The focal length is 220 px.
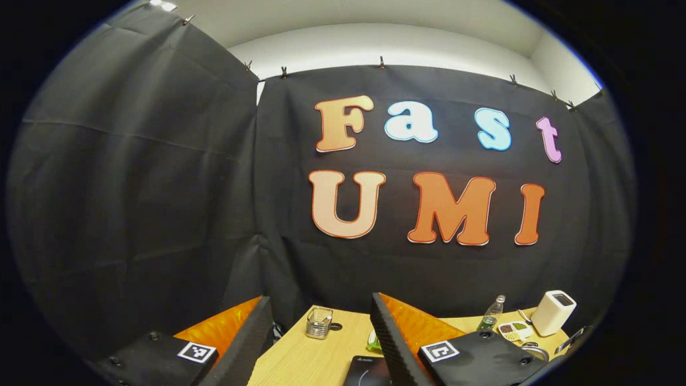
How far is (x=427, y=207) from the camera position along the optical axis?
2.448 ft

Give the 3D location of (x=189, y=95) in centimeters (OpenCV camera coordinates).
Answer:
(-53.2, -41.5, 53.3)

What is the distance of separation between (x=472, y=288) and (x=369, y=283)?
43.5cm

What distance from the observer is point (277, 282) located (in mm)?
904

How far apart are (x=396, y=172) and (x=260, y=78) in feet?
3.30

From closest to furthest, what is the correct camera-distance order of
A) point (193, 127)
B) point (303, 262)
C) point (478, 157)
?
point (193, 127)
point (478, 157)
point (303, 262)

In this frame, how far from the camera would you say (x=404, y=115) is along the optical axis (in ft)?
2.66

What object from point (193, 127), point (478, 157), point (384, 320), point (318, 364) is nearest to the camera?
point (384, 320)

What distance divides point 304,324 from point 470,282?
67.3cm

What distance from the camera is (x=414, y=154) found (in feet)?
2.57

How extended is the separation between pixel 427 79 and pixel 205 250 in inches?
48.30

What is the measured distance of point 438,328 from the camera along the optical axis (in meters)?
0.08

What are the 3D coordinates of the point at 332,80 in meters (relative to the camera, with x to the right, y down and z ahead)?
(-0.038, -0.639, 0.916)

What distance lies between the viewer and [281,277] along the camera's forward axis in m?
0.91

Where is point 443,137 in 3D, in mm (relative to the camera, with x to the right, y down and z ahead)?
(405, -257, 757)

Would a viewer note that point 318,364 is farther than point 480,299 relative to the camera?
No

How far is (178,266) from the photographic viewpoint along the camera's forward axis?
0.48m

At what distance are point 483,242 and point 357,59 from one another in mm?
1168

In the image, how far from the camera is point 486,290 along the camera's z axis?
0.63m

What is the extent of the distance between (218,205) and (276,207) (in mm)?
288

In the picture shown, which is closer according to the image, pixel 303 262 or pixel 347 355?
pixel 347 355

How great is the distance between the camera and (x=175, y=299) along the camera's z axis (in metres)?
0.43

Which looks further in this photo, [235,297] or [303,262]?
[303,262]
